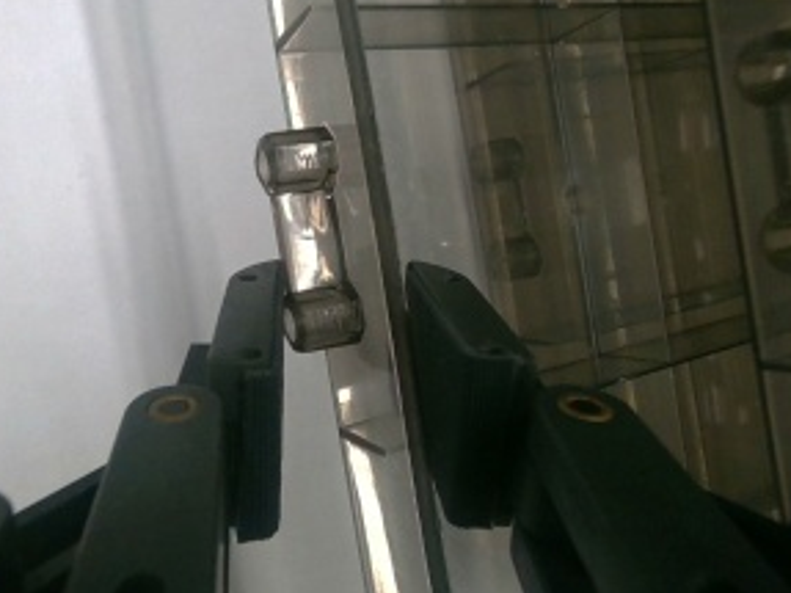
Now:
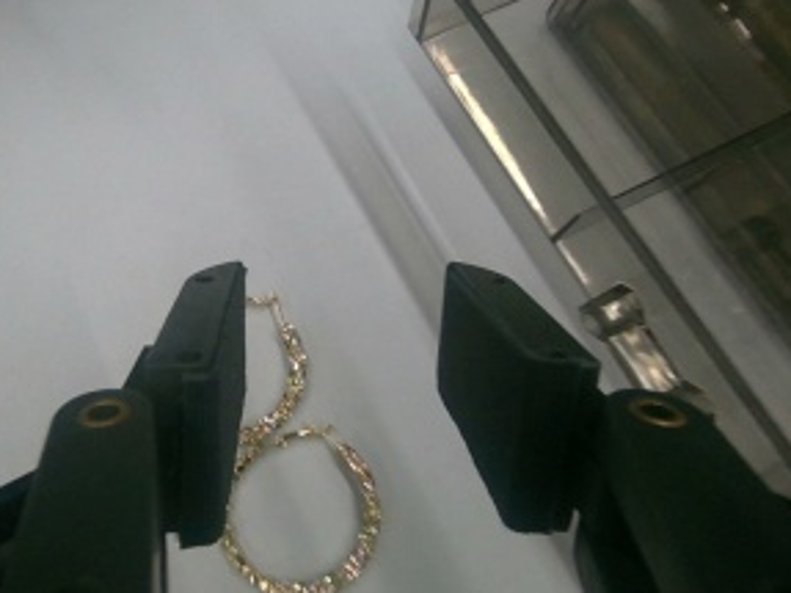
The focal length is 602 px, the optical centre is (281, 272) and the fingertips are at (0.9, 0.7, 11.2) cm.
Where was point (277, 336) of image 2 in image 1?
out of view
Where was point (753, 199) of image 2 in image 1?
[514, 118]
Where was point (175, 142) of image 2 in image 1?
out of view
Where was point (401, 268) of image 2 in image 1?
[94, 50]
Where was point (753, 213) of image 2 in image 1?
[509, 134]
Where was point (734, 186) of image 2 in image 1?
[505, 96]
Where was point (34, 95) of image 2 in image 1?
out of view
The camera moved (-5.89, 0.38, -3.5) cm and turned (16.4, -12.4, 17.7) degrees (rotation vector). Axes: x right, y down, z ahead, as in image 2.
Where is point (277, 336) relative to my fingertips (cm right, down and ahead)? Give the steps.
In image 1: out of view, so can't triangulate
Estimated depth ≈ 17.8 cm
Right of the camera = (x − centre x) × depth / focal length = (277 − 281) × 17.8 / 602 = -0.1 cm
Down from the camera = (y − centre y) × depth / focal length = (336 − 272) × 17.8 / 602 = 1.9 cm
From the fingertips = (right, down, depth) − fingertips = (-0.1, 1.9, 17.8) − (0.9, 0.7, 11.2) = (-1.0, 1.2, 6.6) cm
Between the fingers? no
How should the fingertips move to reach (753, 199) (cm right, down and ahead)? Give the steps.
In image 1: (514, 118)
Lens distortion: small
Without the rotation = (514, 118) rotated by (-16.4, 12.4, -17.7) degrees = (625, 198)
Shift in x = 625 − 753 = -128 px
Pixels from centre = 625 − 281 = 344 px
Depth = (focal length × move right − pixels from centre × move ahead) / shift = (602 × (-5.89) − 344 × (-3.5)) / (-128) = (-3545.78 − (-1204)) / (-128) = -2341.78 / (-128) = 18.3 cm
Right of the camera ≈ 14.5 cm
Down from the camera ≈ -2.3 cm
From the fingertips = (right, down, depth) − fingertips = (14.5, -2.3, 18.3) − (0.9, 0.7, 11.2) = (13.6, -3.0, 7.1) cm
Between the fingers? no
